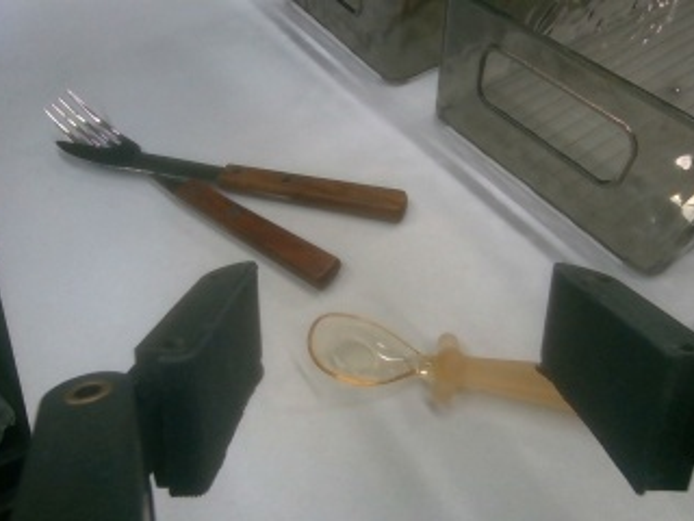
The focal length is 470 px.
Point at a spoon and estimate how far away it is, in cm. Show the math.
Pixel: (358, 352)
Edge pixels: (433, 397), (446, 335)
Size in pixels = sqrt((446 - 433)^2 + (397 - 335)^2) = 63 px
True size: about 2.5 cm
Distance from the camera = focal length * true size / size in pixels = 470 * 2.5 / 63 = 18.7 cm
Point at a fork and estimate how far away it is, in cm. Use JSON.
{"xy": [94, 135], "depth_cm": 27.6}
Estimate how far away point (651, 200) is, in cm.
18.5
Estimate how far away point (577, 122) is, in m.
0.269
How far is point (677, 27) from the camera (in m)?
0.324
